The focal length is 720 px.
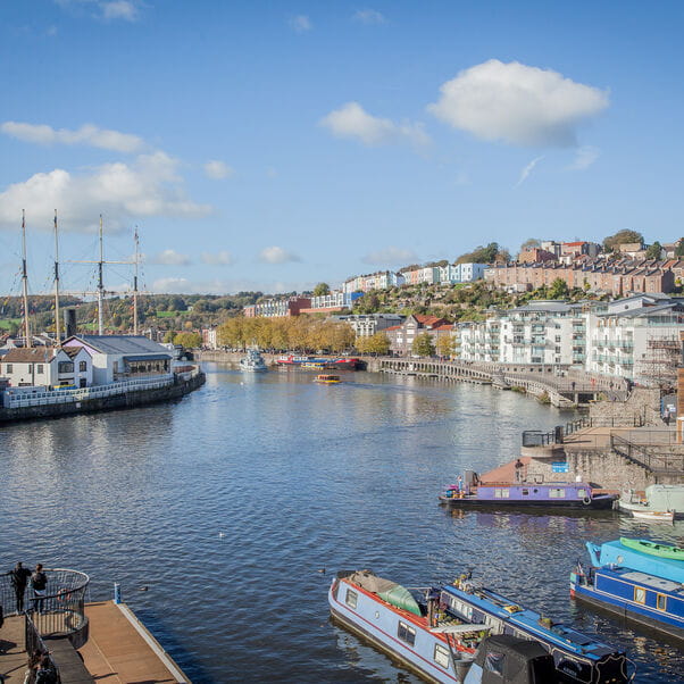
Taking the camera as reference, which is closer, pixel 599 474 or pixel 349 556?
pixel 349 556

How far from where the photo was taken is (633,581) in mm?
23766

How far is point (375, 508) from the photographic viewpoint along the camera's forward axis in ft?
119

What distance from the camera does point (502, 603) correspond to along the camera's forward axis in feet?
70.1

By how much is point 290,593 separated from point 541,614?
8636 millimetres

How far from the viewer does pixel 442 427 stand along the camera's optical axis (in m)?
64.4

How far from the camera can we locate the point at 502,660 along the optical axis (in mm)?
16219

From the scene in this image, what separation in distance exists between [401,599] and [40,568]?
1043 centimetres

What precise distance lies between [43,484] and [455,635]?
2976 centimetres

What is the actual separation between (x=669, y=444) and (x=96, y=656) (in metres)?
31.1

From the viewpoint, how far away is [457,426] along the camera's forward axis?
6494 cm

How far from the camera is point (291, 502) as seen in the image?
37.5m

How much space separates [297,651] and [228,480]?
72.5ft

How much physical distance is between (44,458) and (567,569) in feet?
121

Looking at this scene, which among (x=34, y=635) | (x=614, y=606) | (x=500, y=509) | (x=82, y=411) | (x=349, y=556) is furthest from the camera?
(x=82, y=411)

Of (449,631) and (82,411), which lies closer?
(449,631)

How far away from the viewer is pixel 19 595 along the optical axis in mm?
19734

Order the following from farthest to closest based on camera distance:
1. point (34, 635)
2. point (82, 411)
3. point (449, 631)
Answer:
point (82, 411) > point (449, 631) > point (34, 635)

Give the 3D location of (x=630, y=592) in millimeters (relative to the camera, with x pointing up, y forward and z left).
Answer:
(-8232, 23641, -9464)

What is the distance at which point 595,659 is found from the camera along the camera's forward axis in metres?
18.1

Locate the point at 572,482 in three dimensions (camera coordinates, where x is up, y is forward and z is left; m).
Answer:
(-7.23, 37.09, -11.86)

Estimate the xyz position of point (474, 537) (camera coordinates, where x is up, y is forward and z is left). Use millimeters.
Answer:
(-8581, 31500, -5795)
